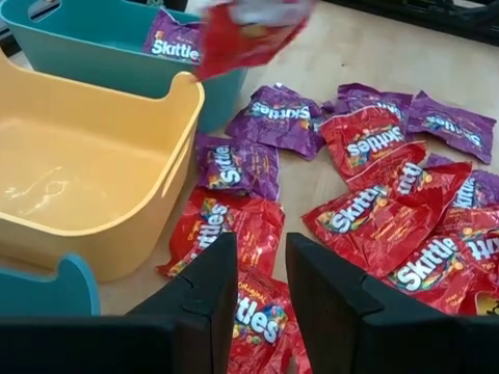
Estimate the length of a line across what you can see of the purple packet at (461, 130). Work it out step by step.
Actual size ~ 8.7 cm
Edge pixels: (410, 110), (492, 142)
Size in pixels = sqrt((492 - 410)**2 + (142 - 110)**2) = 88 px
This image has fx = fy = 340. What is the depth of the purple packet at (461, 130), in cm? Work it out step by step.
Depth = focal length * actual size / size in pixels = 340 * 8.7 / 88 = 33.6 cm
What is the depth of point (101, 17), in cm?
36.3
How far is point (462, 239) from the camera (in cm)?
23.2
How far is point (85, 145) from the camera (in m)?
0.277
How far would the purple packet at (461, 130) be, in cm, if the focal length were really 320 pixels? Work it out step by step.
Depth = focal length * actual size / size in pixels = 320 * 8.7 / 88 = 31.6 cm
